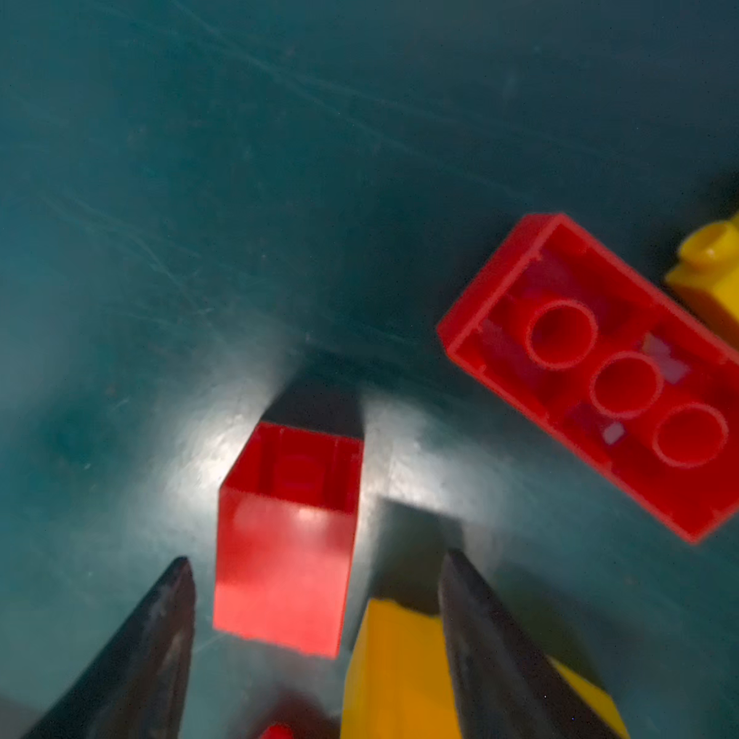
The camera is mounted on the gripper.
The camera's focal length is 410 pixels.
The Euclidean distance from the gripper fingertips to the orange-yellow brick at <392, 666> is 1.5 inches.
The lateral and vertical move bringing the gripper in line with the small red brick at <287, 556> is 0.1 inches to the left and 0.2 inches up.
